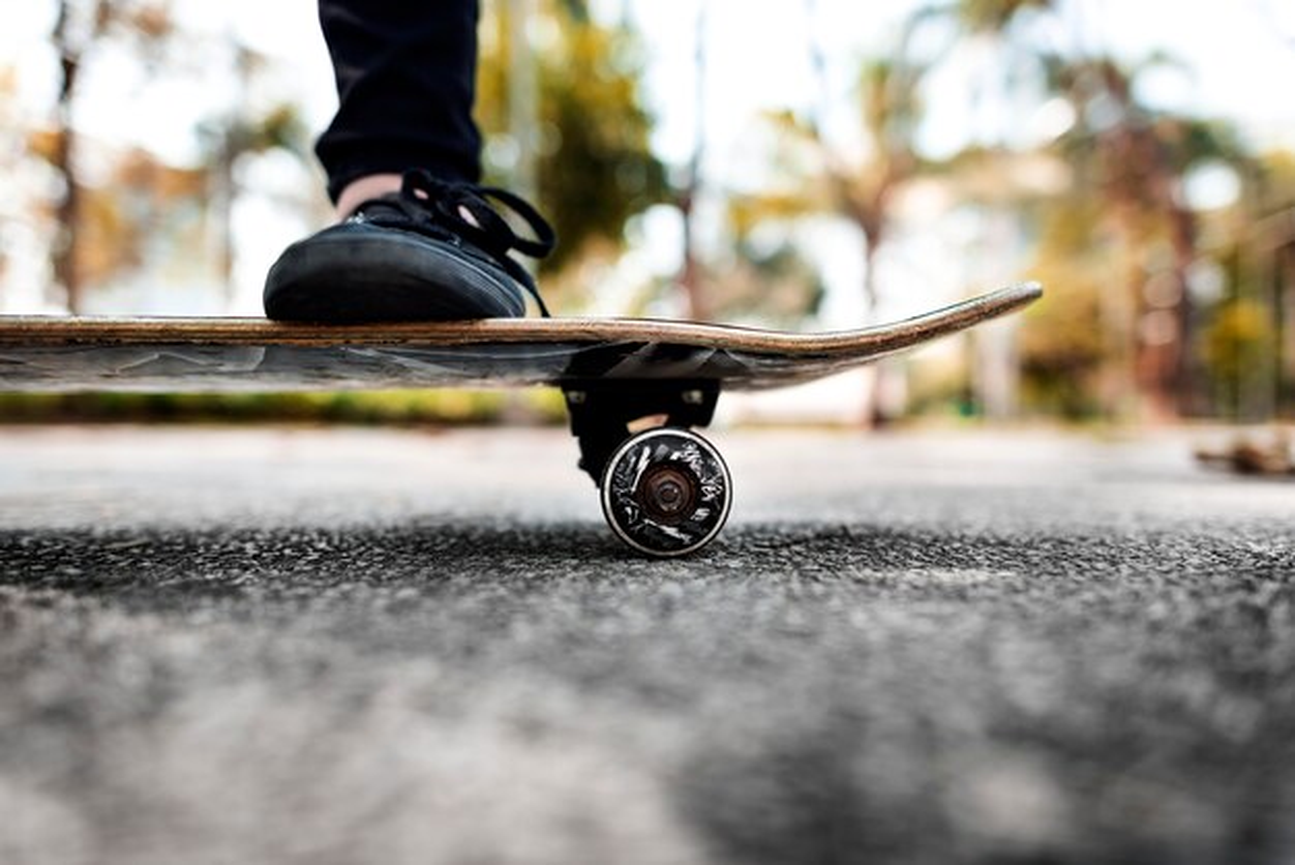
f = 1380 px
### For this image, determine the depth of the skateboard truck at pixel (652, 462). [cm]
approx. 59.8 centimetres

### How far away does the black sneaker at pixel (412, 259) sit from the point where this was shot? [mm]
approx. 579 millimetres

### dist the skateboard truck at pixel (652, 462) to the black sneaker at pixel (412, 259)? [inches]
approx. 5.3 inches

